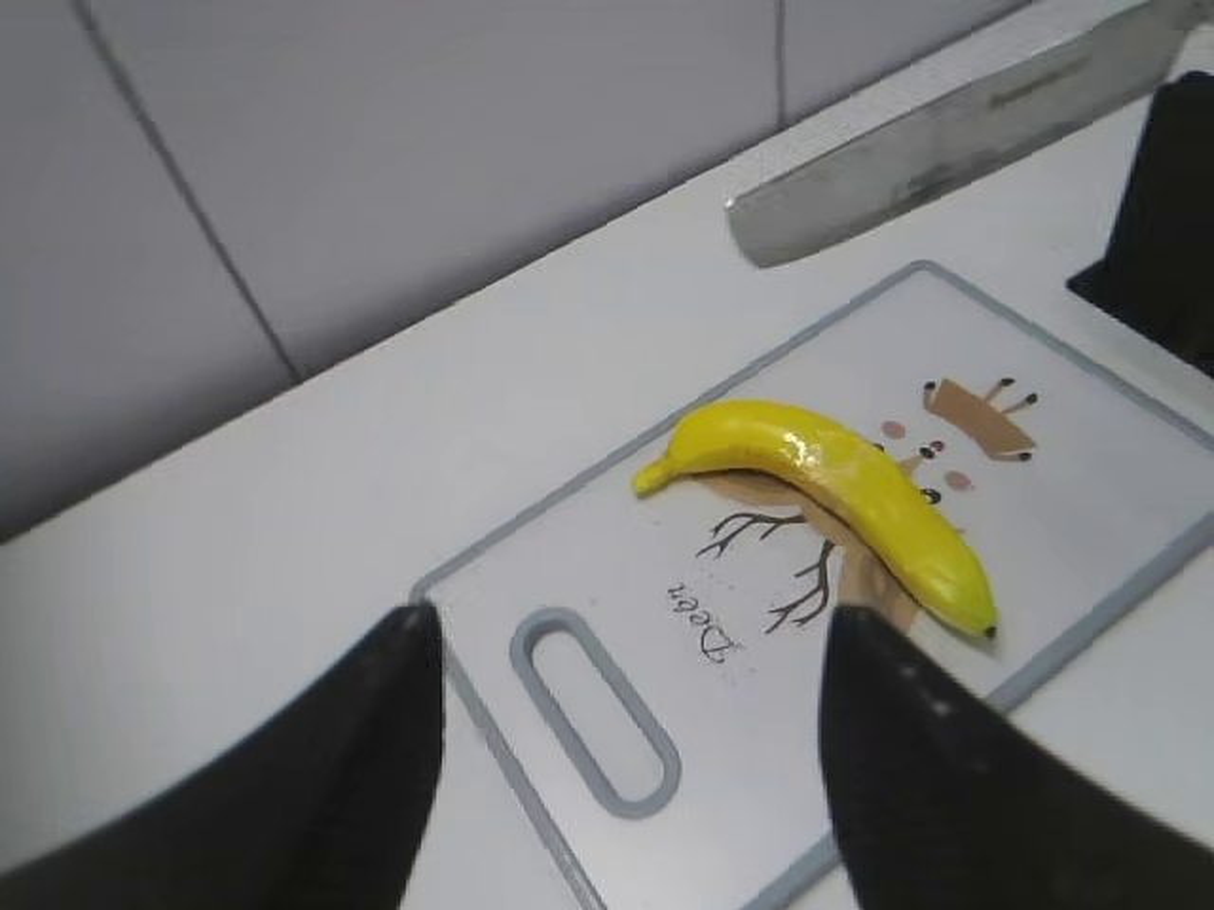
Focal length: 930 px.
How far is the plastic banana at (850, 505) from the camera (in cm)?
45.7
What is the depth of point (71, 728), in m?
0.485
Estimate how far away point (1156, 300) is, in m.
0.507
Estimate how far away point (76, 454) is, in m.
0.597
